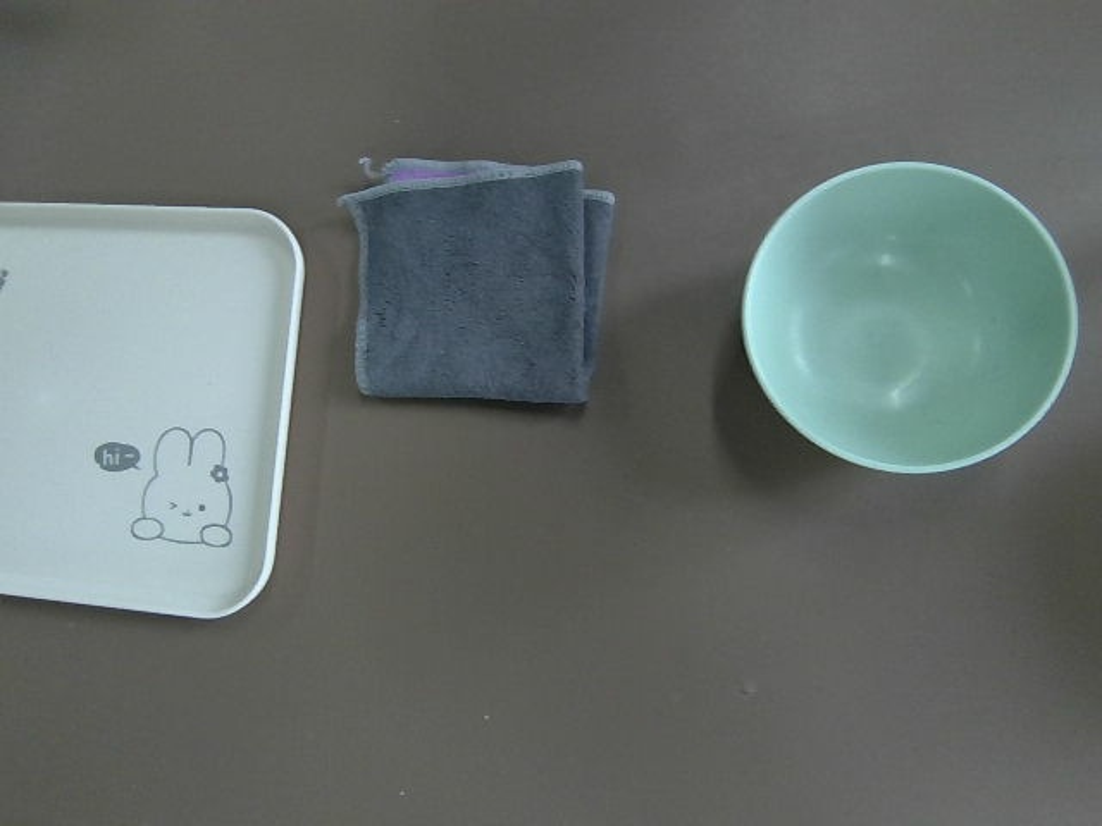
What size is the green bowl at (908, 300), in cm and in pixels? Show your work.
Actual span: about 13.4 cm
Edge pixels: (763, 244), (1057, 391)
Apparent span = sqrt((1057 - 763)^2 + (391 - 244)^2) = 329 px
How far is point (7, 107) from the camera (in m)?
0.48
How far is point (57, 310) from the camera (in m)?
0.46
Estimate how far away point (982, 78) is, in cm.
39.6
